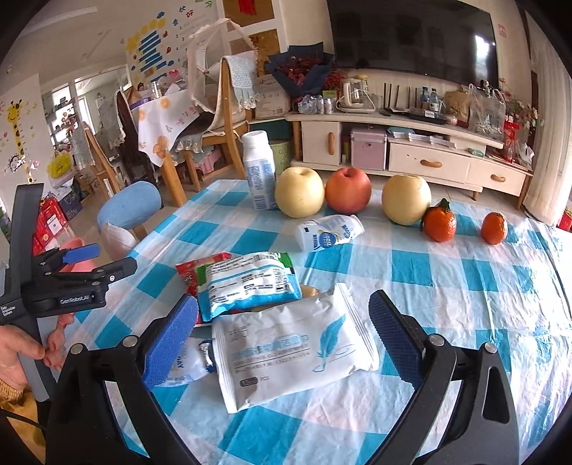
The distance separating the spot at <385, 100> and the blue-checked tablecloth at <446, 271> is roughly 143.1 cm.
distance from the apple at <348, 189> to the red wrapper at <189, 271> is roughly 24.7 cm
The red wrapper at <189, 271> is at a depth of 24.9 cm.
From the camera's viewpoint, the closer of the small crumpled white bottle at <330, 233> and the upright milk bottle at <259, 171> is the small crumpled white bottle.
